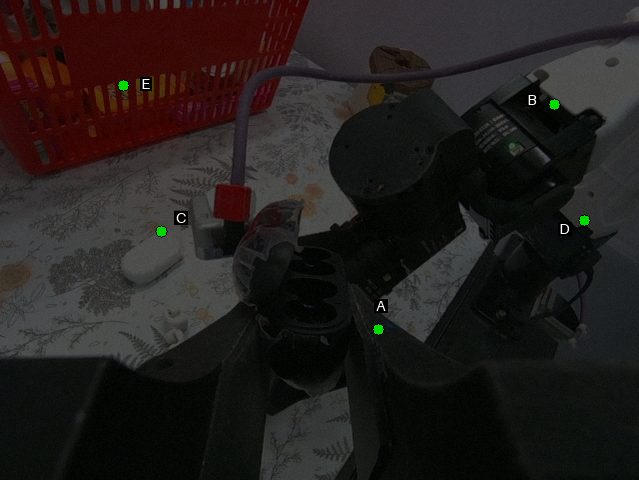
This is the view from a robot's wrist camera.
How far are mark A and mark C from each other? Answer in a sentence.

Measured in 3D, the distance from mark A to mark C is 16.1 inches.

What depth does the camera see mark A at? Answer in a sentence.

The depth of mark A is 3.8 inches.

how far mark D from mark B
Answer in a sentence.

distance from mark D to mark B is roughly 9.7 inches

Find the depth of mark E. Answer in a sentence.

From where the picture was taken, mark E is about 17.6 inches away.

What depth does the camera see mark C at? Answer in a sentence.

From the lens, mark C is about 18.0 inches away.

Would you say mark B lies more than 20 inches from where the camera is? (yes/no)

no

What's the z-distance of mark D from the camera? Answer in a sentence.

Seen from the camera, mark D lies at a depth of 16.7 inches.

